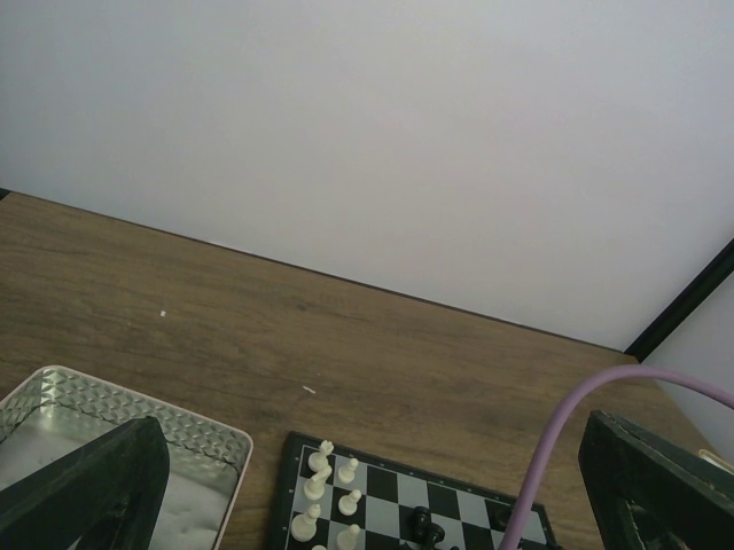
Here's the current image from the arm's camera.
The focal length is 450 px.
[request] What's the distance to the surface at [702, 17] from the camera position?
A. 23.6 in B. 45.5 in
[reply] A.
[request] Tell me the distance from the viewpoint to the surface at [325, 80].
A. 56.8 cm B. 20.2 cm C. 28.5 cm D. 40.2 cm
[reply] A.
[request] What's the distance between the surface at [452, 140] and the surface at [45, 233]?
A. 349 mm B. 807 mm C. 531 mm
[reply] C.
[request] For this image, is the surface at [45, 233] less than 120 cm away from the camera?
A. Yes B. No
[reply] A.
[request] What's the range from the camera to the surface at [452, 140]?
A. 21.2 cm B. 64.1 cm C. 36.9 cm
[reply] B.
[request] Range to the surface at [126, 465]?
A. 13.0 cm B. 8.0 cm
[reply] B.
